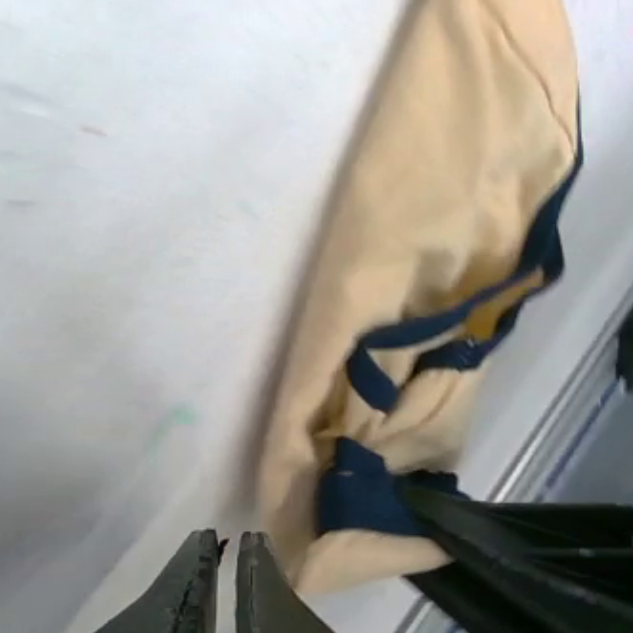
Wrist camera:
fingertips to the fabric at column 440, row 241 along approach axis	8 cm
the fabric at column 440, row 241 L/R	right
